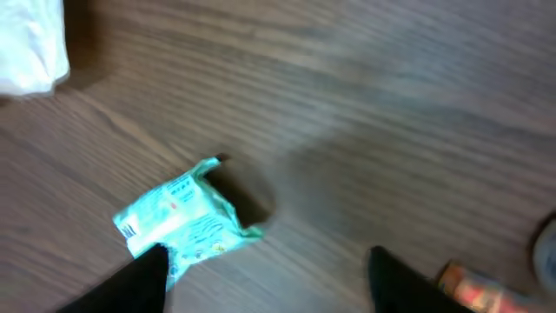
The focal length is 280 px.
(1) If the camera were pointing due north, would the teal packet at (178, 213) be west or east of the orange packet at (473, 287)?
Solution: West.
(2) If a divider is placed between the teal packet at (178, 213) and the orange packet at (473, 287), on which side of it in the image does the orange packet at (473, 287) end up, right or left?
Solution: Right.
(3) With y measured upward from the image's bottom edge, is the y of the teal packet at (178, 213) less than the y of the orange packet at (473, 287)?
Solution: No.
